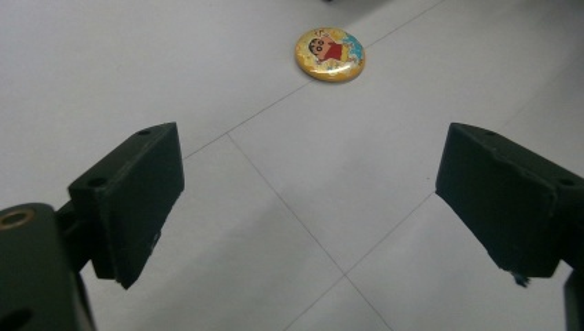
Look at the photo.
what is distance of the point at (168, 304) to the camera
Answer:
Depth: 0.119 meters.
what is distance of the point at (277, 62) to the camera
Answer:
Depth: 0.184 meters.
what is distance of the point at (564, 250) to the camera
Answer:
Depth: 0.061 meters.
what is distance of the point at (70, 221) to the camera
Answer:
Depth: 0.062 meters.
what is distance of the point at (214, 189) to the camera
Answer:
Depth: 0.143 meters.
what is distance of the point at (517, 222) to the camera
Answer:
Depth: 0.065 meters.
